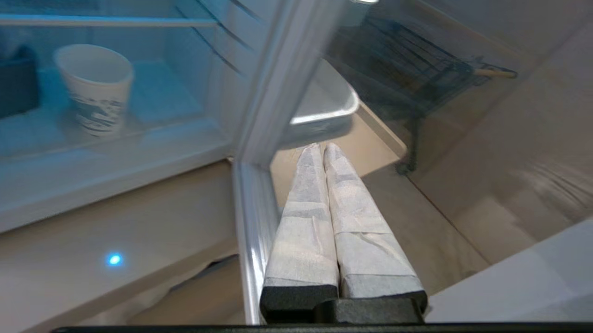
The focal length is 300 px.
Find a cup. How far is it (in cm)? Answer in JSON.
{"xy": [95, 87], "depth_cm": 36.3}
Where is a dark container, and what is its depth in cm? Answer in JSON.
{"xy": [17, 87], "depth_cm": 37.6}
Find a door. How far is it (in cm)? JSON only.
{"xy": [278, 83], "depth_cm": 37.8}
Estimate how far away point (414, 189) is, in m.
2.031
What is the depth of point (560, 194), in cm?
141.8
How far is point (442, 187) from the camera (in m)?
1.852
